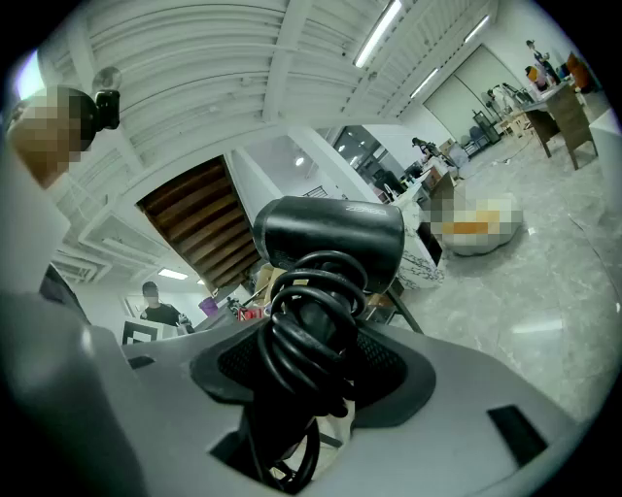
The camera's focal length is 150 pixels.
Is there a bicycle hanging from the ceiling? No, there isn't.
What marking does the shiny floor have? The pale grey floor has a marble-like pattern of veins.
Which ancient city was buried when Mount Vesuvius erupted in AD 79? The Roman city of Pompeii was buried by the eruption.
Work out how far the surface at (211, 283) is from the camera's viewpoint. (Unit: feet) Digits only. 8.1
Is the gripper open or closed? Can't tell; no jaws are clearly visible.
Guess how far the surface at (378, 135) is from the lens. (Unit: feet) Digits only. 14.6
